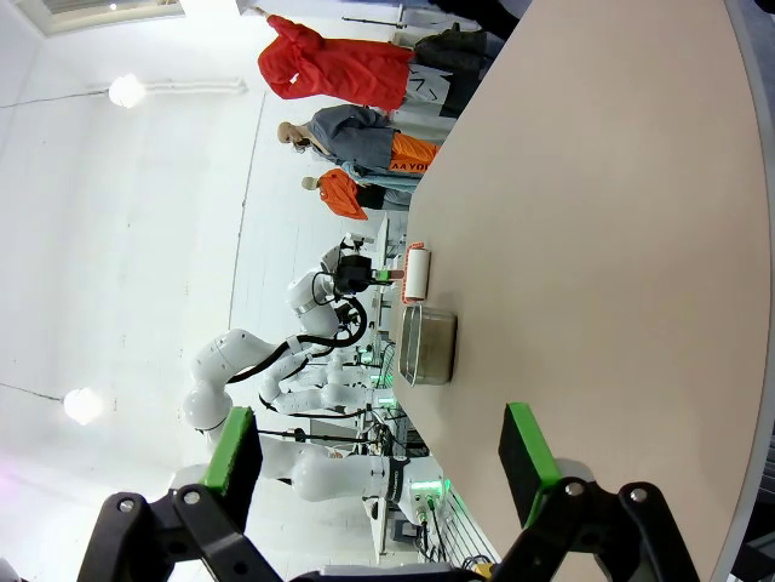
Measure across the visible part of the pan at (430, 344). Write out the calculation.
Real size ≈ 11.3 cm
Opposite edges: (424, 384), (430, 307)
Size in pixels = √((430 − 424)² + (384 − 307)²) = 77 px
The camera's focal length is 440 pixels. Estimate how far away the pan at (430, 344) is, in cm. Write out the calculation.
Distance = focal length × real size / size in pixels = 440 × 11.3 / 77 = 64.6 cm
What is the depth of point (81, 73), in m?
3.570
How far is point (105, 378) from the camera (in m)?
3.979
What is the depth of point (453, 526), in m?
0.954
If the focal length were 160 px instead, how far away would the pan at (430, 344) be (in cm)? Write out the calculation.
Distance = focal length × real size / size in pixels = 160 × 11.3 / 77 = 23.5 cm
